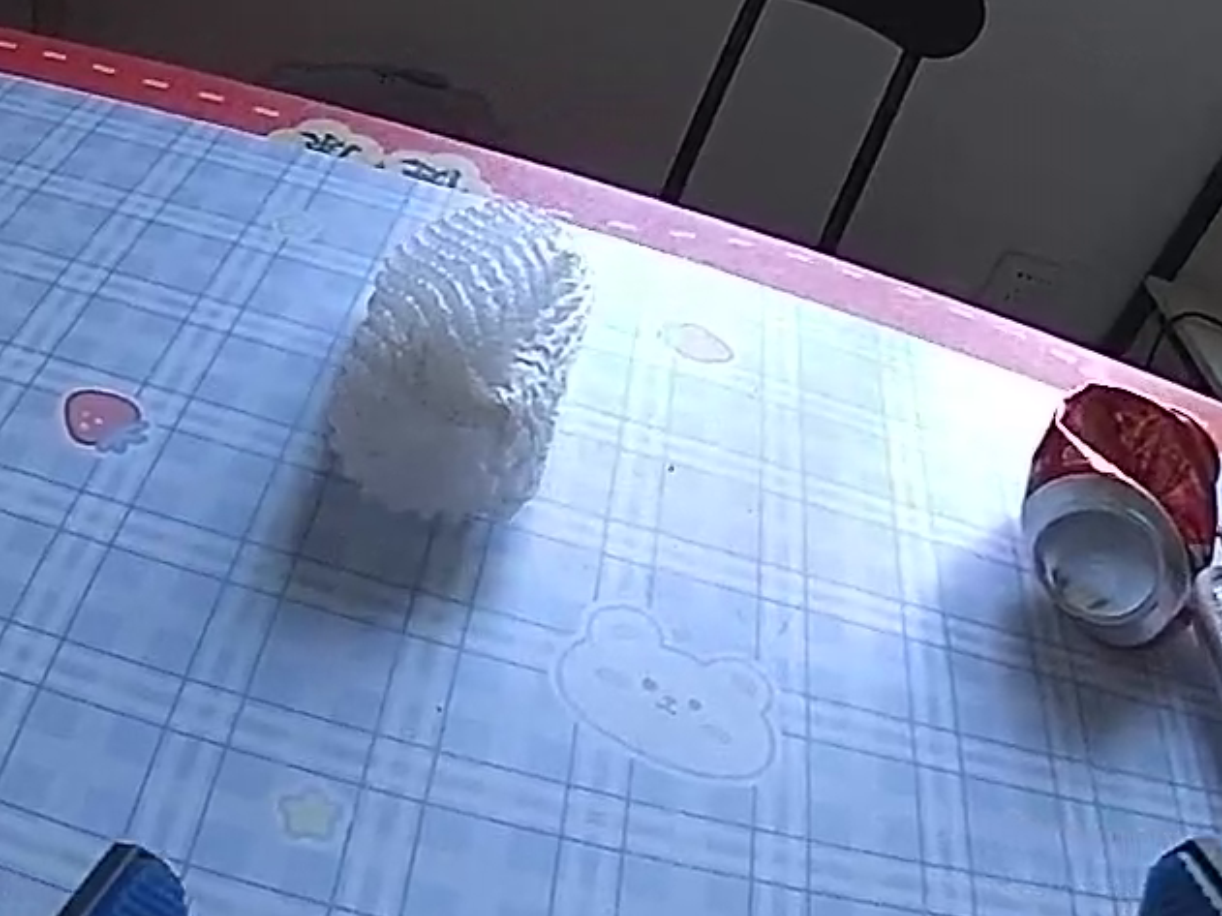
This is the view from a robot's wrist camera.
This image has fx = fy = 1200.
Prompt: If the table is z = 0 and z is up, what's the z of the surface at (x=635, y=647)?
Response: It's 0.0in up.

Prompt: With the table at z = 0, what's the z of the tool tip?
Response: I'd estimate 5.6in.

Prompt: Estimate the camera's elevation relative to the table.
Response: It's 9.9in up.

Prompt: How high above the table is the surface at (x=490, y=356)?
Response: It's 2.1in up.

